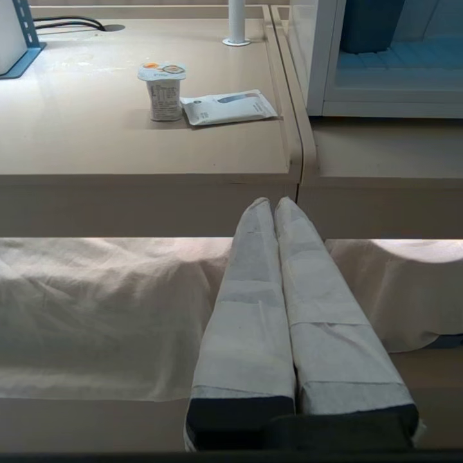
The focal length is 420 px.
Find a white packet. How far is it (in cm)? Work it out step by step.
Location: (238, 107)
Edge pixels: (186, 112), (270, 103)
Apparent size = sqrt((270 - 186)^2 + (112 - 103)^2) = 84 px
Real size: about 12.0 cm
Depth = focal length * real size / apparent size = 420 * 12.0 / 84 = 60.0 cm
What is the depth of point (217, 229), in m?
0.531
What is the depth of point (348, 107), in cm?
54.3
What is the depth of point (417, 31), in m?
0.675
